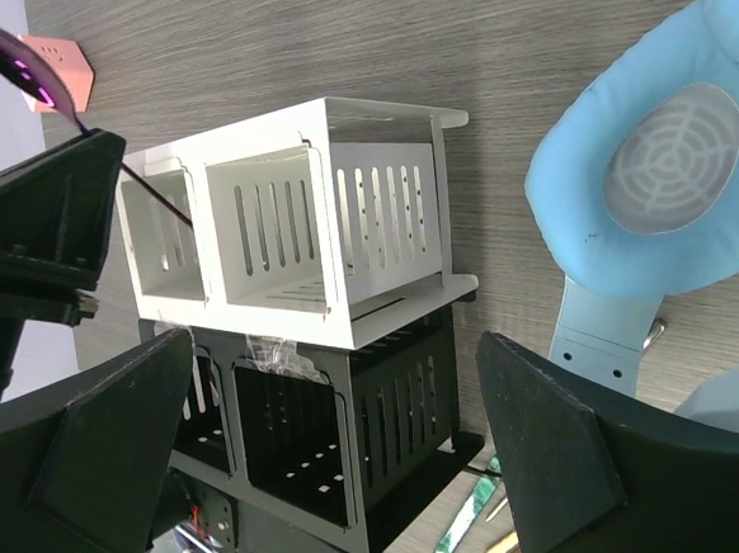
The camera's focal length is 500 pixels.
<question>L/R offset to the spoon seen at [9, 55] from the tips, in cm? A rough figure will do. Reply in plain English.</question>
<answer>The side offset from the fingertips to the spoon seen at [9, 55] works out to 16 centimeters left.</answer>
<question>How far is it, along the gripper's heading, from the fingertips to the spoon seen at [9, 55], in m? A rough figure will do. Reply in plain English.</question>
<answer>Projected onto the approach axis, the distance from the fingertips to the spoon seen at [9, 55] comes to 0.15 meters.</answer>
